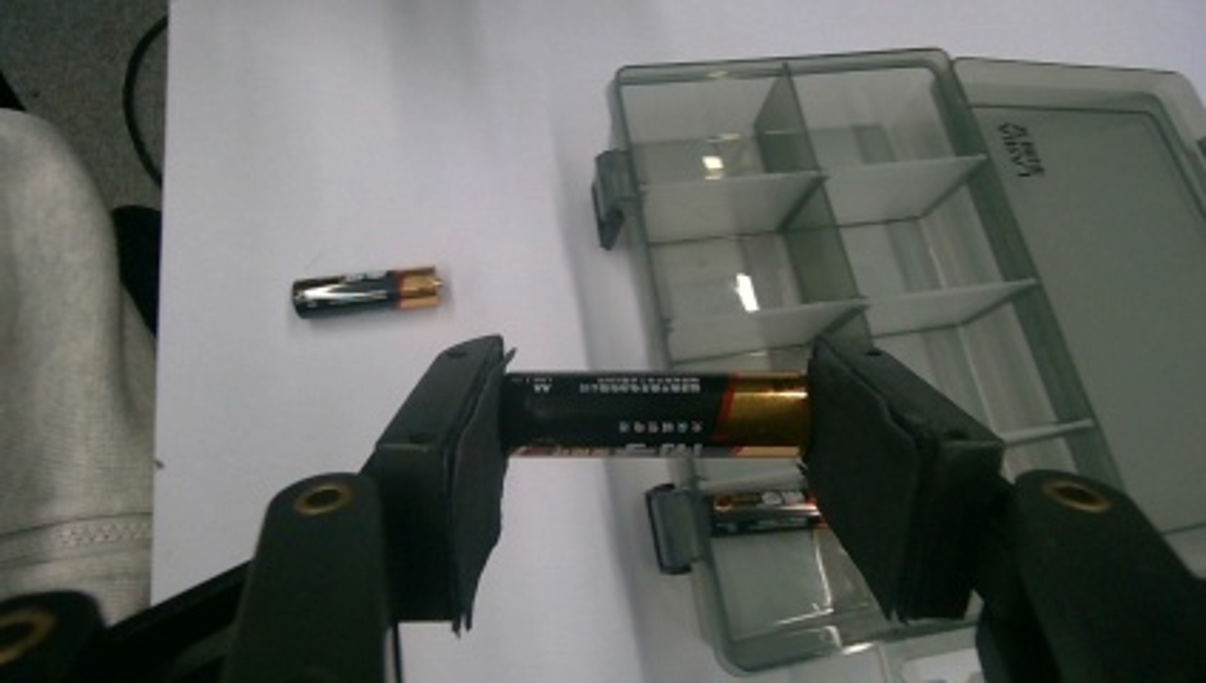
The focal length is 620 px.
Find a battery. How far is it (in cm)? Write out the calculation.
Pixel: (575, 414)
Endpoints: (502, 414), (809, 414)
Size in the image = 809 - 502 = 307 px
True size ≈ 4.2 cm
Depth = focal length × true size / size in the image = 620 × 4.2 / 307 = 8.5 cm
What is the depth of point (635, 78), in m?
0.218
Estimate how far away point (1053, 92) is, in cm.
26.5
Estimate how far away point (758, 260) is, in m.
0.245
